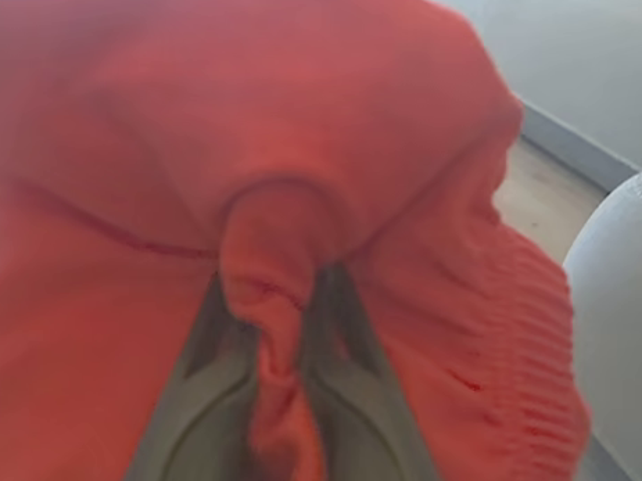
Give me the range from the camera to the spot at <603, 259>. 0.607 m
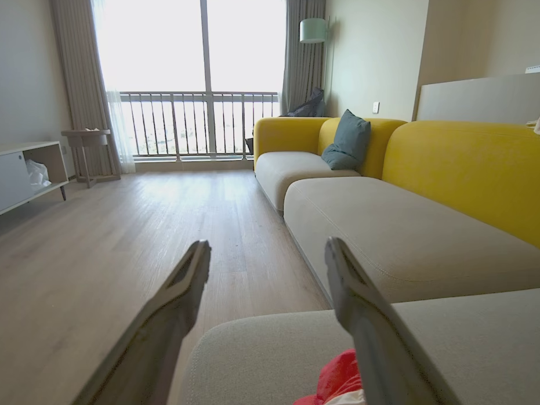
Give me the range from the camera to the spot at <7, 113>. 2.021 m
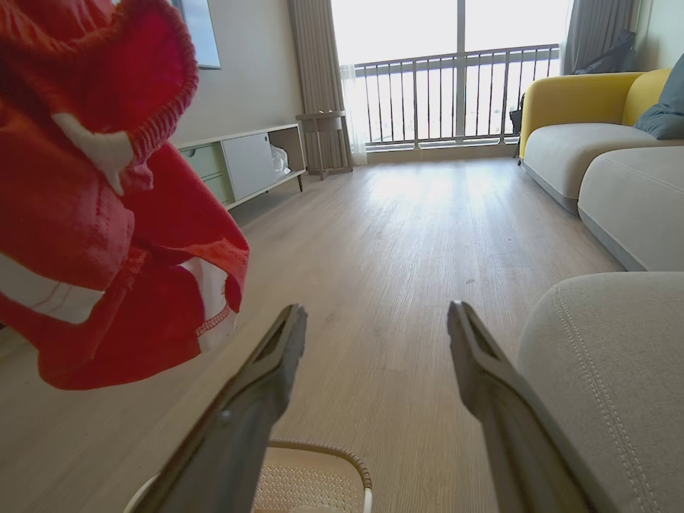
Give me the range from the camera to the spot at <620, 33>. 2.407 m
